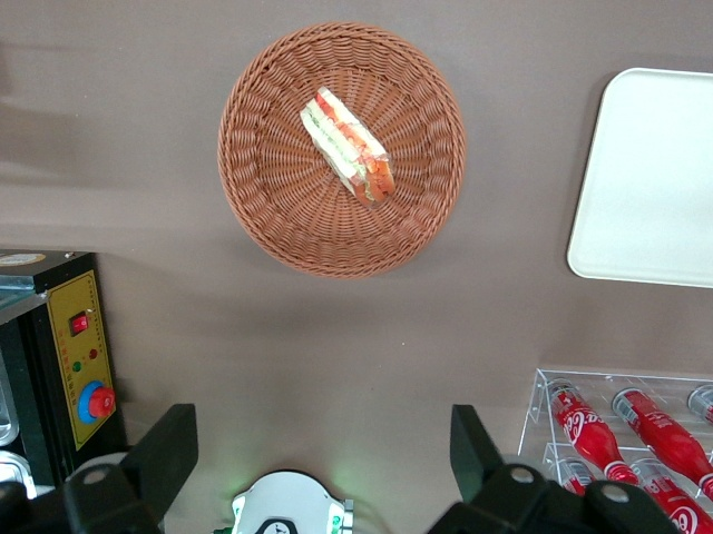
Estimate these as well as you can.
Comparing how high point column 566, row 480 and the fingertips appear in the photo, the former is lower.
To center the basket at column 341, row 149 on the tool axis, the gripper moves 5 millimetres to the left and 132 millimetres up.
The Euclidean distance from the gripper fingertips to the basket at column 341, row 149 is 343 millimetres.
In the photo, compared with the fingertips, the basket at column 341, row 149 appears higher.
